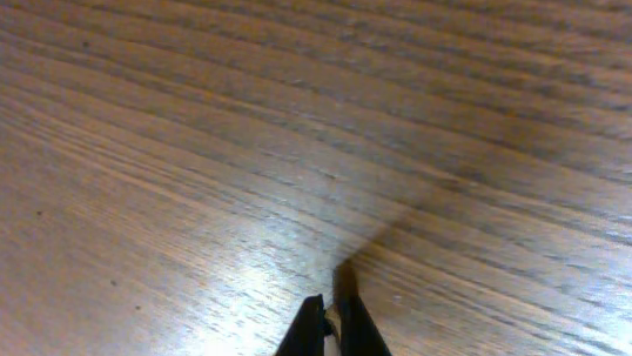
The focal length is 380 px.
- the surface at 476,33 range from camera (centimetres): 6.1
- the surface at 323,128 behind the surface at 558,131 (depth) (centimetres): 2.1
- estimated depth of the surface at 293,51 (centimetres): 7.8
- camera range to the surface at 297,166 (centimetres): 8.9
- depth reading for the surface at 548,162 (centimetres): 6.4
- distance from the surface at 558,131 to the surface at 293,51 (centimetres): 5.1
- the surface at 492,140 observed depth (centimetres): 6.7
